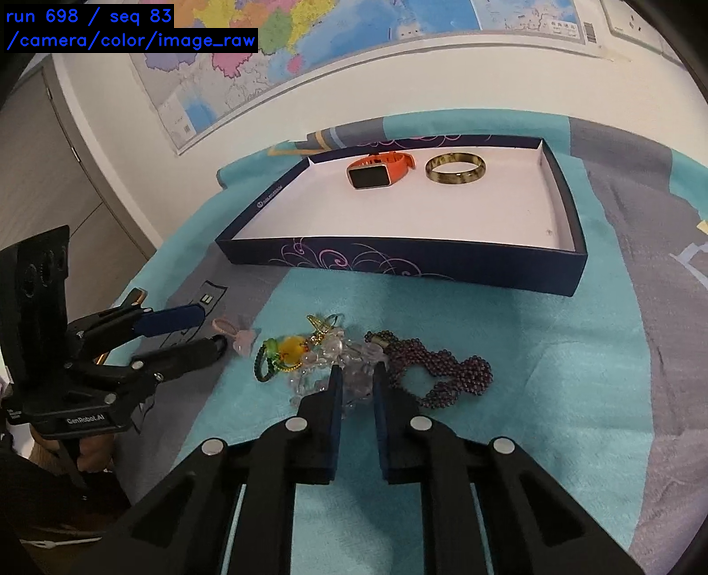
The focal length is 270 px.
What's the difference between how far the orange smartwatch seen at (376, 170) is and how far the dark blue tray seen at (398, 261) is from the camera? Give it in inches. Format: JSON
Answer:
{"estimate_in": 3}
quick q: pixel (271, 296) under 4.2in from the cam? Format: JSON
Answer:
{"estimate": false}
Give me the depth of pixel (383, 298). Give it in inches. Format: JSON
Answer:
{"estimate_in": 6}
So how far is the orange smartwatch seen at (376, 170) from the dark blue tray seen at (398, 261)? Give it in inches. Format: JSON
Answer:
{"estimate_in": 5}
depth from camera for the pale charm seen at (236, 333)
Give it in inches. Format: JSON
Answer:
{"estimate_in": 7}
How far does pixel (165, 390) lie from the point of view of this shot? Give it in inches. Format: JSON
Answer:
{"estimate_in": 7}
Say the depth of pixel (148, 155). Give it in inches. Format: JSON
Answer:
{"estimate_in": 25}
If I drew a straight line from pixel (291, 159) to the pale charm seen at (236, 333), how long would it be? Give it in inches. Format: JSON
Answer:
{"estimate_in": 15}
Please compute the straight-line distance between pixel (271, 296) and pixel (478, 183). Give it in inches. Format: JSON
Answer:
{"estimate_in": 8}
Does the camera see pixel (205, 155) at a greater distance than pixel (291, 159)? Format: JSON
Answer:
{"estimate": true}
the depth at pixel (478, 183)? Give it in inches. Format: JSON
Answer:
{"estimate_in": 8}
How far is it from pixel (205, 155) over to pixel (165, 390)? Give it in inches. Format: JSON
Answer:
{"estimate_in": 25}
